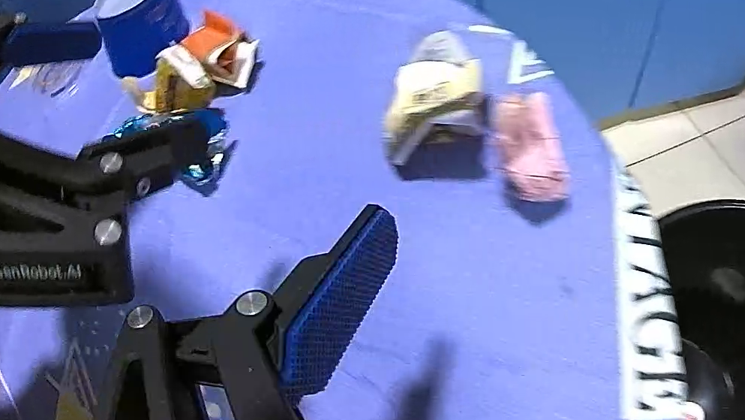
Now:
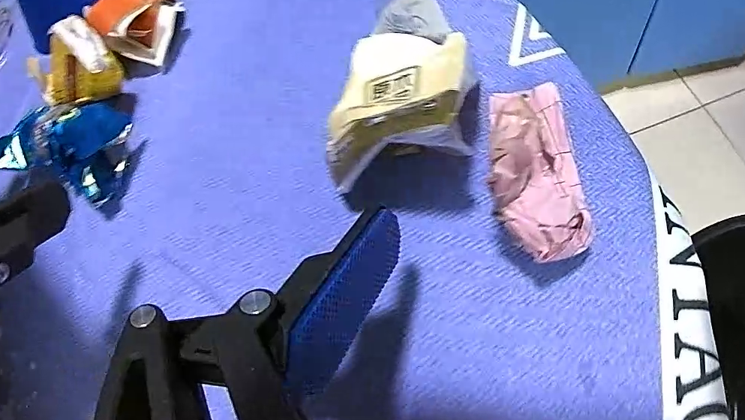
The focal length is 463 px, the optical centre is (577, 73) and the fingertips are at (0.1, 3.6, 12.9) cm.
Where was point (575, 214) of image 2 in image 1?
[557, 171]
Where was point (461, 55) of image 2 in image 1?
[478, 71]
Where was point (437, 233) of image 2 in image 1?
[461, 192]
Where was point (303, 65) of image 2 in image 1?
[359, 85]
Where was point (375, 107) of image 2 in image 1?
[420, 106]
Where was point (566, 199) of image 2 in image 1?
[552, 163]
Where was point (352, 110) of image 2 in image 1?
[402, 110]
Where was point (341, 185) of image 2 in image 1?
[397, 158]
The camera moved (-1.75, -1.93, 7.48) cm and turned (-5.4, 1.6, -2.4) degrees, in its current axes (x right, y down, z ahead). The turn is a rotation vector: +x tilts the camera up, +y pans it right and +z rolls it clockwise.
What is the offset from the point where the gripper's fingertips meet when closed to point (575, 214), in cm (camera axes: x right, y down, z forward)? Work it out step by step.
Same point in image 1: (557, 171)
Lens distortion: small
Corrected for the turn = (557, 171) rotated by (5.4, -1.6, 2.4) degrees = (541, 125)
Disparity in y = 125 − 214 = -89 px
Pixels from centre = 125 − 73 = 52 px
Depth = (focal length × move down − pixels from centre × move ahead) / disparity = (463 × (-1.93) − 52 × 7.48) / (-89) = (-893.59 − 388.96) / (-89) = -1282.55 / (-89) = 14.4 cm
Right of the camera = (x − centre x) × depth / focal length = (575 − 577) × 14.4 / 463 = -0.1 cm
Down from the camera = (y − centre y) × depth / focal length = (214 − 73) × 14.4 / 463 = 4.4 cm
From the fingertips = (right, down, depth) − fingertips = (-0.1, 4.4, 14.4) − (0.1, 3.6, 12.9) = (-0.2, 0.8, 1.5) cm
Between the fingers? maybe
